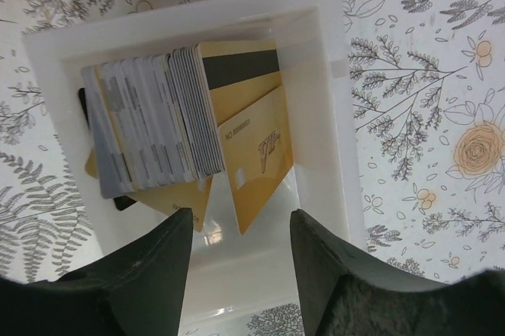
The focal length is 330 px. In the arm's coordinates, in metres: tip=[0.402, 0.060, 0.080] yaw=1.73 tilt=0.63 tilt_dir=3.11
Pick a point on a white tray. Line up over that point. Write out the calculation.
White tray: at (240, 273)
Where the gripper would land: (240, 215)
Gap right in the picture ~ 0.008 m
Gap up in the picture ~ -0.073 m
Picture right, in the arm's axes = (cos(yaw), sin(yaw)) = (cos(1.73), sin(1.73)) = (-0.159, 0.987)
Picture up, in the arm's axes = (-sin(yaw), cos(yaw)) = (-0.987, -0.159)
Move = gap right * picture right + gap up * picture up = 0.008 * (-0.159, 0.987) + (-0.073) * (-0.987, -0.159) = (0.071, 0.020) m
New position = tip + move = (0.402, 0.060) + (0.071, 0.020) = (0.473, 0.080) m
Length of the move = sqrt(0.071**2 + 0.020**2) = 0.074 m
Lined up before the move (within 0.02 m)? 0.074 >= 0.02, so no
